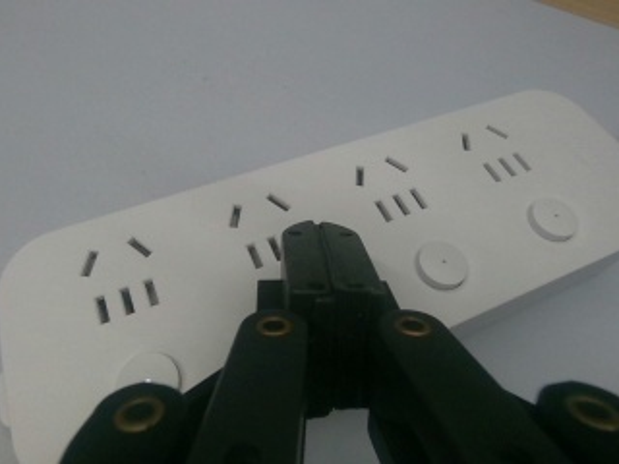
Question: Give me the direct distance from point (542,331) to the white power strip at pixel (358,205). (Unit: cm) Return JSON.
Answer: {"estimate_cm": 8.1}

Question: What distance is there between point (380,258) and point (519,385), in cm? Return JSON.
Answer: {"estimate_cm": 6.5}

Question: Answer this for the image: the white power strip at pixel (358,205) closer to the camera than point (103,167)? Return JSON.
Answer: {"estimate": true}

